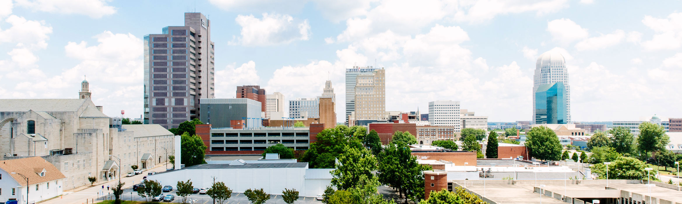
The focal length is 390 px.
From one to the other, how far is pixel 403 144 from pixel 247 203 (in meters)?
27.1

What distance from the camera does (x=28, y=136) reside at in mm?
72562

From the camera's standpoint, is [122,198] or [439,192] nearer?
[439,192]

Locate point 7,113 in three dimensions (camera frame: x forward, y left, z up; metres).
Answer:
(75.81, 64.77, -2.29)

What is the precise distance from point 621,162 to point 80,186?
102 meters

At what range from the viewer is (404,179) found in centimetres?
6241

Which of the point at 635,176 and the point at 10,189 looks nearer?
the point at 10,189

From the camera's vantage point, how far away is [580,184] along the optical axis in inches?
2165

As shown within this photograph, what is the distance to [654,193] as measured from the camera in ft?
155

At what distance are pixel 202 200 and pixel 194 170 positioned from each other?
29.9 feet

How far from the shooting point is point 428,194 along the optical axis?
53000mm

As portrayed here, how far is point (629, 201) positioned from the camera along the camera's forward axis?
147ft

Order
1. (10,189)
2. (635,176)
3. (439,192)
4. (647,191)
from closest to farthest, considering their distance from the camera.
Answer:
(439,192)
(647,191)
(10,189)
(635,176)

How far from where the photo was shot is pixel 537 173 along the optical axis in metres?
67.1

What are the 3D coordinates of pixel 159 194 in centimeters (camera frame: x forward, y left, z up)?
(6266, 2907, -1490)

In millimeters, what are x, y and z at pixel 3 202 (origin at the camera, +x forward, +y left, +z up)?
(59281, 51310, -15333)

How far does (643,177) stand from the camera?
7100 centimetres

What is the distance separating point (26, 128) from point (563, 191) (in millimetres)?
91647

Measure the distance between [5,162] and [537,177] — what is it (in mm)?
86252

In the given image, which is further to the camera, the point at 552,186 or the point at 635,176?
the point at 635,176

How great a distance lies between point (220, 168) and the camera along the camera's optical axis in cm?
7206

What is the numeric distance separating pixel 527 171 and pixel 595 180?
1252 cm

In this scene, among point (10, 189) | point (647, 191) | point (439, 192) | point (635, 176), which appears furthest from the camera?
point (635, 176)
